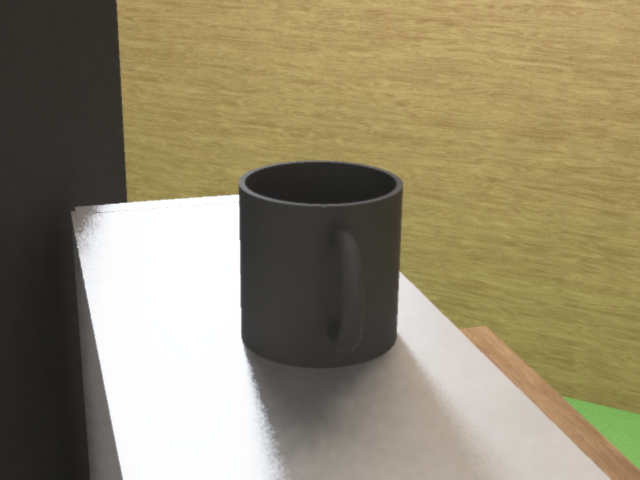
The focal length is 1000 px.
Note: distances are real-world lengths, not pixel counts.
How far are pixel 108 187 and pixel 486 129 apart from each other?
2261 millimetres

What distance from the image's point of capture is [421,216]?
3128 millimetres

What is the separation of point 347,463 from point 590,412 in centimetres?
273.1

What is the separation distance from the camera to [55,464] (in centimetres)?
75.0

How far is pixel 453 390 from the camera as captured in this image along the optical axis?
464 mm

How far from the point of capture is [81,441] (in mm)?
792

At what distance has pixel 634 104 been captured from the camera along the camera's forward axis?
272.4cm

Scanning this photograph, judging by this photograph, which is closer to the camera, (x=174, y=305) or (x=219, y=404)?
(x=219, y=404)

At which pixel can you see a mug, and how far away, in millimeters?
(307, 262), 466 millimeters

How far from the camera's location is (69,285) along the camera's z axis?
29.42 inches

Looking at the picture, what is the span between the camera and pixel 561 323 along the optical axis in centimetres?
301.0

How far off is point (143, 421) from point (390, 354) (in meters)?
0.131

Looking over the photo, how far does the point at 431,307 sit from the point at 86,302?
0.653 ft

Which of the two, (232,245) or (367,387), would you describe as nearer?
(367,387)

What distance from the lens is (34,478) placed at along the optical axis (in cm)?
71.9

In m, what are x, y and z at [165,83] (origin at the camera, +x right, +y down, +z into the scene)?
(-0.531, -0.538, 3.444)

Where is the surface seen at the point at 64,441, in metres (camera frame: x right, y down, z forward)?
(-0.194, 0.153, 0.762)

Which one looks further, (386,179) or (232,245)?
(232,245)
